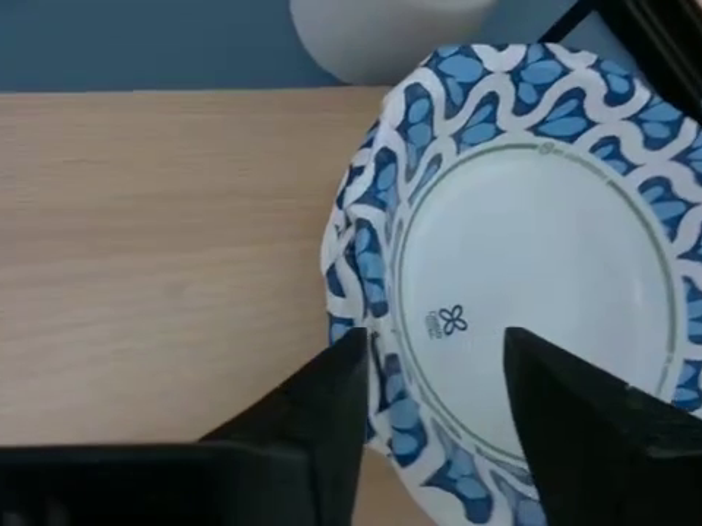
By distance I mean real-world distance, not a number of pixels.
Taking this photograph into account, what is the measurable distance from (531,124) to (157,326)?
0.162 meters

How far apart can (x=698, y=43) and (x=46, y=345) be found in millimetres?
440

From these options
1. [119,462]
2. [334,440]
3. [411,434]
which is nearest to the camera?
[119,462]

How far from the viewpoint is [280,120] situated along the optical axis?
0.668 feet

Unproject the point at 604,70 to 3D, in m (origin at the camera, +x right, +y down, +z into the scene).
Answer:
(0.098, -0.074, 0.173)

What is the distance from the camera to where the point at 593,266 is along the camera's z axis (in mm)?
198

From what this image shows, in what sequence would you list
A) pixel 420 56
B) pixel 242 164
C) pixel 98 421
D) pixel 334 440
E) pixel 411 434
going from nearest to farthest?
1. pixel 334 440
2. pixel 411 434
3. pixel 98 421
4. pixel 242 164
5. pixel 420 56

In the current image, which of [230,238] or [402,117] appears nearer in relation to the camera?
[402,117]

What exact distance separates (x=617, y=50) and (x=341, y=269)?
31.9 centimetres

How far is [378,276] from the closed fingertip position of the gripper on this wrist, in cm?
3.0

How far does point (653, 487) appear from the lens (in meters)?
0.051

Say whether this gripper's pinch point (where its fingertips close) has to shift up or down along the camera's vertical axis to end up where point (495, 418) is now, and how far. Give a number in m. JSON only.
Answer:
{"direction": "down", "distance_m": 0.041}

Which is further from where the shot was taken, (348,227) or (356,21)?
(356,21)

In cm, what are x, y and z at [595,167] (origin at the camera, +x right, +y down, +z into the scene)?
(10.5, -4.1, 19.4)

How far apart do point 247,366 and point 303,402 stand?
113mm

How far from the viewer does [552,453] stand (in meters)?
0.077

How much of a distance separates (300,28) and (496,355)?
7.88 inches

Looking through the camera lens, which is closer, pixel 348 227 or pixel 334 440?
pixel 334 440

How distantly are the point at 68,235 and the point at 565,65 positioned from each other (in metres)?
0.189

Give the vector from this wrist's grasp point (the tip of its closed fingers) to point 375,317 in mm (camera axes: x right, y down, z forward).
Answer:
(-14, -5, 20)

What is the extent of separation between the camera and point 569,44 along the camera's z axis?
31.7 cm

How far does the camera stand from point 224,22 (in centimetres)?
25.5

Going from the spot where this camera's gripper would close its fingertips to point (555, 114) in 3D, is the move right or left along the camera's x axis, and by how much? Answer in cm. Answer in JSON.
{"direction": "right", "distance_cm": 6.2}

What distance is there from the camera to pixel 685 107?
320 mm

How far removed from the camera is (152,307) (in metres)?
0.175

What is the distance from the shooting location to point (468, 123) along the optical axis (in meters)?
0.178

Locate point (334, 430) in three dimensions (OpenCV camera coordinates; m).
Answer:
(-0.002, 0.024, 0.068)
